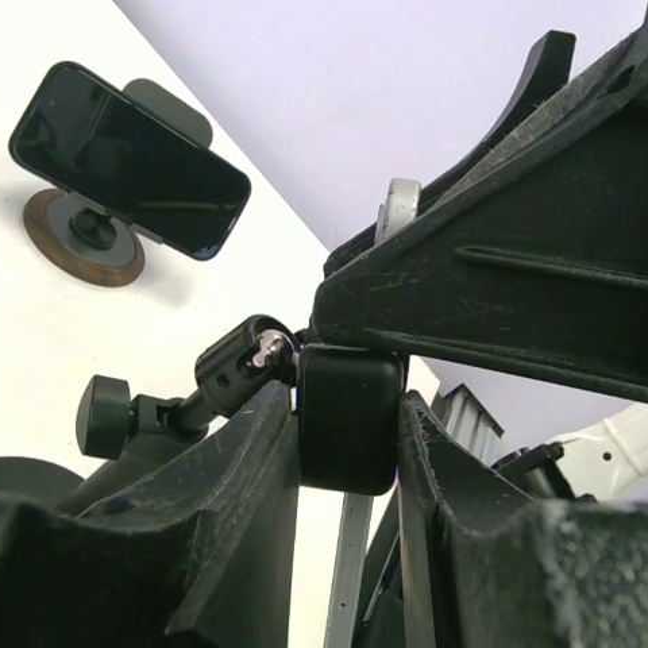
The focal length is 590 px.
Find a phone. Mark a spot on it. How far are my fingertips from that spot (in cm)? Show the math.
Where the fingertips would meet: pixel (348, 395), depth ≈ 14.9 cm
Phone: pixel (91, 142), depth ≈ 37.9 cm
Ahead = object depth - fingertip depth = 37.9 - 14.9 = 23.0 cm
Right of the fingertips ≈ -17.5 cm
Down from the fingertips ≈ -13.9 cm
Distance = √(ahead² + right² + down²) = √(23.0² + (-17.5)² + (-13.9)²) = 32.1 cm
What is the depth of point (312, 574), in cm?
42.0
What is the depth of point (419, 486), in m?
0.087
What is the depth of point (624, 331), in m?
0.128
